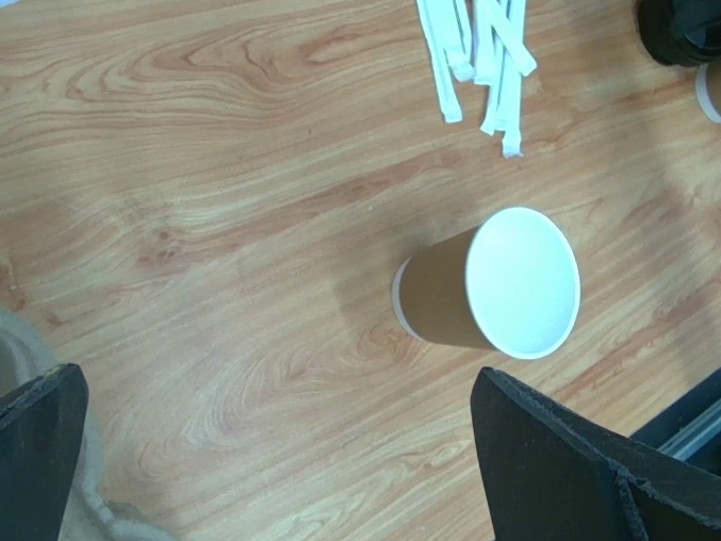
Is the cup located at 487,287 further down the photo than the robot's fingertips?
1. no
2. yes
1
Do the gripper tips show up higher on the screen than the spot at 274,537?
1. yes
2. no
1
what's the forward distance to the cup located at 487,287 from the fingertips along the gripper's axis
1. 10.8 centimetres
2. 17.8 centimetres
2
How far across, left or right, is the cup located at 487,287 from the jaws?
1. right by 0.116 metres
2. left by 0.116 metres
1
